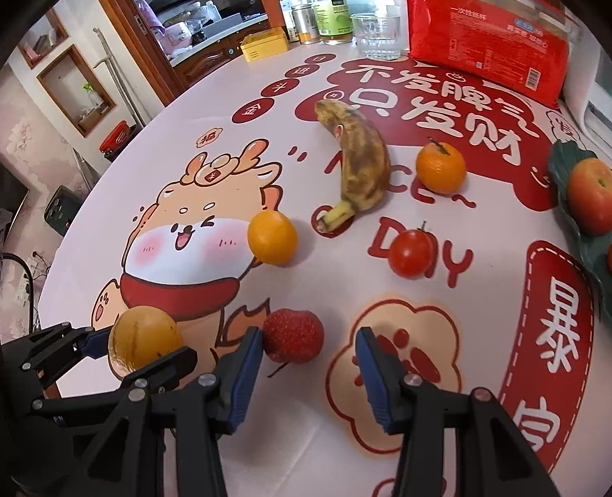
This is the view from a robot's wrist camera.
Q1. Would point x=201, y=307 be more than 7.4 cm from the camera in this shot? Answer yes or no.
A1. yes

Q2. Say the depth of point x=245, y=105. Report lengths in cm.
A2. 29.8 cm from the camera.

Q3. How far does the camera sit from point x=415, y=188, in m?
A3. That's 0.171 m.

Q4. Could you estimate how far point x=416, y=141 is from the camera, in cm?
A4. I'd estimate 19.6 cm.

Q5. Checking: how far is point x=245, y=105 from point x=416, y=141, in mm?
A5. ~235 mm

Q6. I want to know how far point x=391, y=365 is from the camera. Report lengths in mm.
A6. Maybe 81 mm.

